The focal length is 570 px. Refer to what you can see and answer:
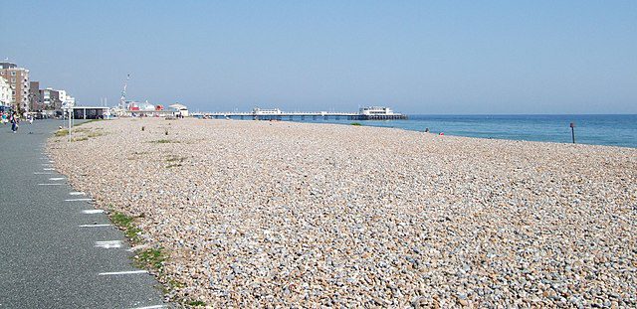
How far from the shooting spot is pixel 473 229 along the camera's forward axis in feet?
22.4

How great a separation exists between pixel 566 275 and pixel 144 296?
3668 mm

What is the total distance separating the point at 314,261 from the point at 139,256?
1.82m

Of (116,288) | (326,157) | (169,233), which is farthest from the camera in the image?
(326,157)

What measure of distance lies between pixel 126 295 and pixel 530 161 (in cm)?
1289

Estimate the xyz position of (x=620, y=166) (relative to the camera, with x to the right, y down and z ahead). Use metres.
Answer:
(7.70, 0.30, 14.45)

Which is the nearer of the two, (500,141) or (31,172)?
(31,172)

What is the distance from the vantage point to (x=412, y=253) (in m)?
5.70

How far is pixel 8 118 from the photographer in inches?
2336

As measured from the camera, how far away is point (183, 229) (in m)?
6.86

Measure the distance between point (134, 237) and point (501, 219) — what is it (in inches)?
181

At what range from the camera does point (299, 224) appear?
7039 mm

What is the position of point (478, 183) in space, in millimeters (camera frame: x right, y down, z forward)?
(2996, 541, 10633)

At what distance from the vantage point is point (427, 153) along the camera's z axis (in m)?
17.2

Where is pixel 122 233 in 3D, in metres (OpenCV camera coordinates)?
(-2.34, 0.95, 6.79)

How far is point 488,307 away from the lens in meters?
4.31

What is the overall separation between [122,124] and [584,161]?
35.5 metres

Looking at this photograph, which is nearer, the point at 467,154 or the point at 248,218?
the point at 248,218

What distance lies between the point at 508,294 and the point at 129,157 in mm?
13135

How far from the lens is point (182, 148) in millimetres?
18219

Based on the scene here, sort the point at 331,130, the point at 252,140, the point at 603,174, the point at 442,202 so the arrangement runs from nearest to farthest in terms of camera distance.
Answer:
the point at 442,202 → the point at 603,174 → the point at 252,140 → the point at 331,130

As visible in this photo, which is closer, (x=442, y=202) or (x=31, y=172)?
(x=442, y=202)

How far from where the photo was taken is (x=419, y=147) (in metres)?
20.0
